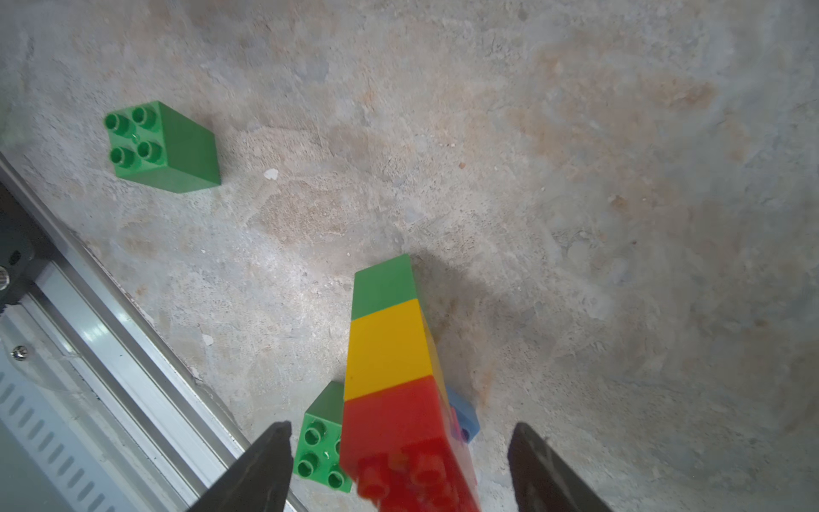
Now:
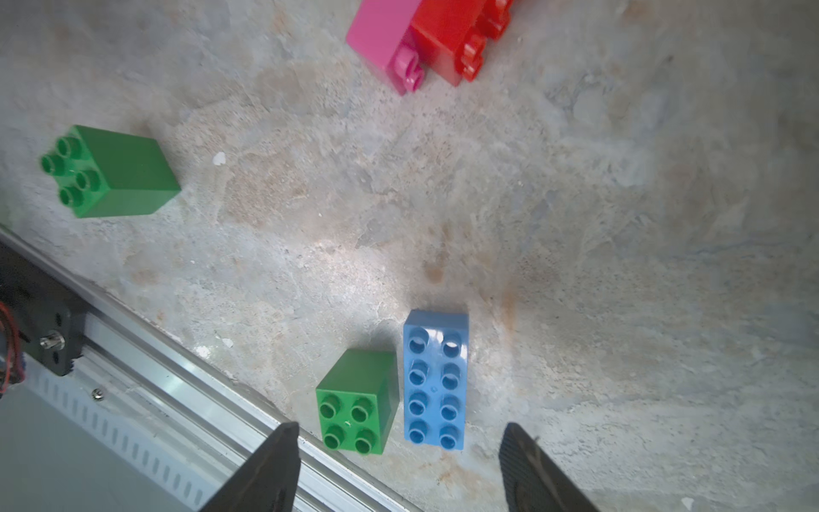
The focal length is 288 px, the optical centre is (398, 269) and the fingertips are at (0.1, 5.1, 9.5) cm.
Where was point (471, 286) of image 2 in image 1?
[460, 357]
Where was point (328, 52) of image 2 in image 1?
[400, 135]
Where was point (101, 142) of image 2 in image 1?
[172, 122]
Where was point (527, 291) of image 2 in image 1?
[504, 374]
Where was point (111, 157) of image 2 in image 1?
[175, 137]
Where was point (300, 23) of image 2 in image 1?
[384, 105]
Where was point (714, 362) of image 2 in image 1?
[627, 472]
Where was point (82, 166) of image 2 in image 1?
[148, 136]
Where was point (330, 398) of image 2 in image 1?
[318, 425]
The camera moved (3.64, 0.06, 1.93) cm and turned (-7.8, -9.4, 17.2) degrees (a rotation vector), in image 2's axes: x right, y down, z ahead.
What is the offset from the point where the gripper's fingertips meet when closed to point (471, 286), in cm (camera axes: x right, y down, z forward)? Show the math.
In image 1: (460, 357)
Lens distortion: small
Without the rotation = (460, 357) rotated by (7.8, 9.4, -17.2) degrees = (527, 290)
Parallax in x = 527 - 471 = 56 px
Pixels from centre = 527 - 398 = 129 px
Depth = (focal length × move right - pixels from centre × move ahead) / parallax = (288 × 3.64 - 129 × 1.93) / 56 = (1048.32 - 248.97) / 56 = 799.35 / 56 = 14.3 cm
Right of the camera = (x - centre x) × depth / focal length = (471 - 398) × 14.3 / 288 = 3.6 cm
Down from the camera = (y - centre y) × depth / focal length = (286 - 269) × 14.3 / 288 = 0.8 cm
Offset = (right, down, depth) - fingertips = (3.6, 0.8, 14.3) - (0.1, 5.1, 9.5) = (3.5, -4.3, 4.8) cm
Between the fingers? no
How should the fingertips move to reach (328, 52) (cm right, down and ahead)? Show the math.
In image 1: (400, 135)
Lens distortion: small
Without the rotation = (400, 135) rotated by (7.8, 9.4, -17.2) degrees = (400, 82)
Parallax in x = 400 - 328 = 72 px
Pixels from centre = 400 - 398 = 2 px
Depth = (focal length × move right - pixels from centre × move ahead) / parallax = (288 × 3.64 - 2 × 1.93) / 72 = (1048.32 - 3.86) / 72 = 1044.46 / 72 = 14.5 cm
Right of the camera ≈ -3.6 cm
Down from the camera ≈ -10.2 cm
Offset = (right, down, depth) - fingertips = (-3.6, -10.2, 14.5) - (0.1, 5.1, 9.5) = (-3.7, -15.3, 5.0) cm
Between the fingers? no
